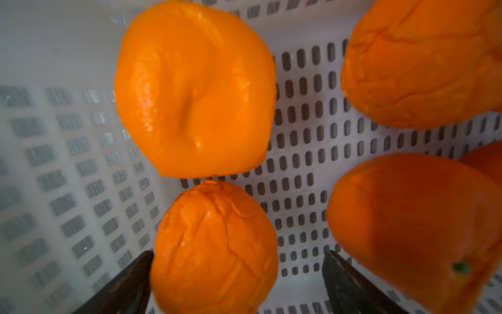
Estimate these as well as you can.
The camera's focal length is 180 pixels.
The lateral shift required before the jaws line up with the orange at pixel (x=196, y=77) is 1.7 centimetres to the left.
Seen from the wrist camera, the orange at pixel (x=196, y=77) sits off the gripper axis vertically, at 8.4 centimetres up.
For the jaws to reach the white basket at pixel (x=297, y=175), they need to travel 4.3 centimetres to the right, 1.4 centimetres up and 5.6 centimetres forward.
